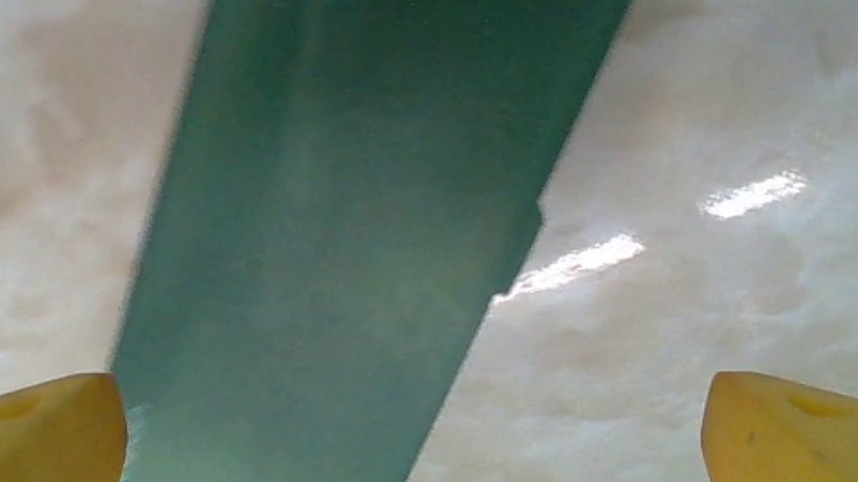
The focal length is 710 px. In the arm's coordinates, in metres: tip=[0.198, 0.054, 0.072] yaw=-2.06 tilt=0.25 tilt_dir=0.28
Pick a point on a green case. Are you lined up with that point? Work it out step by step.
Green case: at (428, 65)
Spot straight below the gripper: (452, 270)
Error right in the picture: about -0.005 m
Error up in the picture: about 0.039 m
Picture right, in the arm's axes = (cos(yaw), sin(yaw)) = (cos(-2.06), sin(-2.06)) = (-0.470, -0.883)
Picture up, in the arm's axes = (-sin(yaw), cos(yaw)) = (0.883, -0.470)
Move = error right * picture right + error up * picture up = -0.005 * (-0.470, -0.883) + 0.039 * (0.883, -0.470) = (0.037, -0.014) m
Target = tip + move = (0.198, 0.054) + (0.037, -0.014) = (0.235, 0.040) m
Distance to move = sqrt(0.037^2 + (-0.014)^2) = 0.040 m
Lined up (within 0.02 m)? 0.040 >= 0.02, so no
